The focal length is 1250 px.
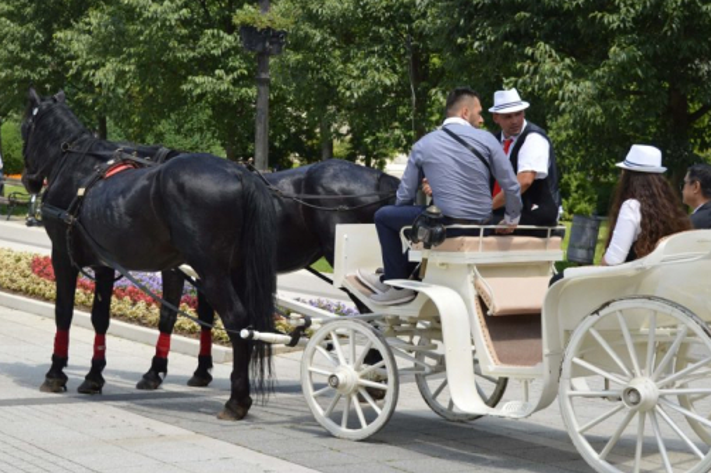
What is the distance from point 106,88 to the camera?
31.5 meters

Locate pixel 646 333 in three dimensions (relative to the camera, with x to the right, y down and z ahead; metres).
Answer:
(1.60, 0.53, 6.88)

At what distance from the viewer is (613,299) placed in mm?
6987

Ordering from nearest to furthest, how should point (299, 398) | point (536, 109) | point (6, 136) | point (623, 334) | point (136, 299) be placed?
point (623, 334) → point (299, 398) → point (136, 299) → point (536, 109) → point (6, 136)

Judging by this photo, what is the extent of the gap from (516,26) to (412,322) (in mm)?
9807

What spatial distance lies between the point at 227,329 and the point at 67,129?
2.76m

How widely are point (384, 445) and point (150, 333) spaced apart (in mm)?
5514

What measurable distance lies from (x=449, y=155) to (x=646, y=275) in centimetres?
154

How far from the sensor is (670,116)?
18148mm

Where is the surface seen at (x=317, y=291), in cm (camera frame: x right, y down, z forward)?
(-51, 74, 1707)

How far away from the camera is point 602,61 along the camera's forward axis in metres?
16.4

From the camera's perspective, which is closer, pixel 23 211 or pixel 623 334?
pixel 623 334

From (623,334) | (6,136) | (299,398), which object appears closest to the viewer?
(623,334)

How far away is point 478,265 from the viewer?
7721 mm

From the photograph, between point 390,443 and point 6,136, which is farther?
point 6,136

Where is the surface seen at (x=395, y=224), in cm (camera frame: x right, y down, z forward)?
(26, -8, 809)

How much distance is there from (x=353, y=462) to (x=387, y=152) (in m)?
23.8

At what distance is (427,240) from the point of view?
765cm

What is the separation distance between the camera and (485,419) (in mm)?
9220

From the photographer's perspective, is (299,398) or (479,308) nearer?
(479,308)

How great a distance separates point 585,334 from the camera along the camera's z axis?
22.8ft

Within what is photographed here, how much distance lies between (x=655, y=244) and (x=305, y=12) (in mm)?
19363

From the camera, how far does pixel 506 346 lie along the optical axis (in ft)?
25.0
